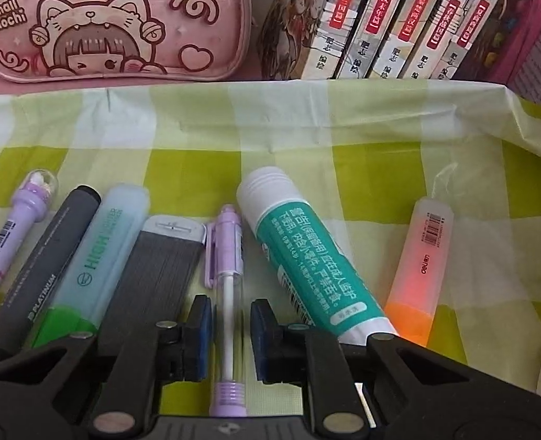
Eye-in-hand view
The orange highlighter located at (419, 267) has a depth from the camera of 18 centimetres.
Measured from the camera, the teal glue stick located at (304, 251) is 16 centimetres away.
From the camera's viewpoint, the farther of the pink pencil case located at (114, 15) and the grey lead case located at (156, 272) is the pink pencil case.
From the pink pencil case located at (114, 15) to the purple pen located at (228, 251) it is 19 centimetres.
